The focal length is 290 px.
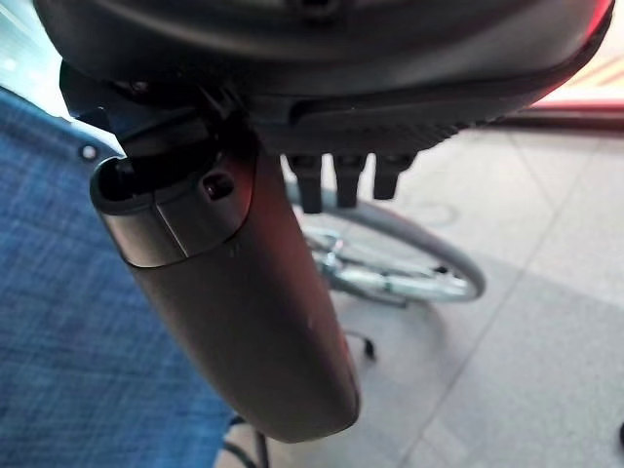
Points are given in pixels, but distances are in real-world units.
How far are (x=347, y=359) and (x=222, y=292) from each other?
0.051 meters

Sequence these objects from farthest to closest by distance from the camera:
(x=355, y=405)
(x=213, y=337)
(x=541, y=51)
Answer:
(x=355, y=405) → (x=213, y=337) → (x=541, y=51)

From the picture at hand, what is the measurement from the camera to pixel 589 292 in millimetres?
638

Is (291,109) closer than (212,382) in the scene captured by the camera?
Yes

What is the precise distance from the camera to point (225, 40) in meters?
0.044

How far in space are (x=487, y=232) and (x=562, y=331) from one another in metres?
0.261

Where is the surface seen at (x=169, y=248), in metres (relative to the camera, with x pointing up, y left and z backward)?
(-0.001, 0.029, -0.060)

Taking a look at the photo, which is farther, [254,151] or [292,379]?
[292,379]

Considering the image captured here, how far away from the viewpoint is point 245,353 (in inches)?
3.04

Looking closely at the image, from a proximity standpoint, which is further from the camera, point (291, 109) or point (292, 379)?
point (292, 379)

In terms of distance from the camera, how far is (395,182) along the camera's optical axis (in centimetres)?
11.8

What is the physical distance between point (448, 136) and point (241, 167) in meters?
0.045

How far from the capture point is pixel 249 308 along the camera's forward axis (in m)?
0.071

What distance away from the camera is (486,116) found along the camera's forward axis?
2.26 inches

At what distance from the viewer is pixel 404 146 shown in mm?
71

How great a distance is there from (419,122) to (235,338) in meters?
0.064

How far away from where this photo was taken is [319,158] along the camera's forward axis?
0.316 feet

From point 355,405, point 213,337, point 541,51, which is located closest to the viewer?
point 541,51

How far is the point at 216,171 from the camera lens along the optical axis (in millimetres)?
58

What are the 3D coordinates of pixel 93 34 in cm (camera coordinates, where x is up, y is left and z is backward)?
(3.1, 3.3, -4.5)

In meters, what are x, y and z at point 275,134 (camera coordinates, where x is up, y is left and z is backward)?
(0.024, 0.008, -0.065)

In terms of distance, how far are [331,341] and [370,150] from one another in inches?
2.12
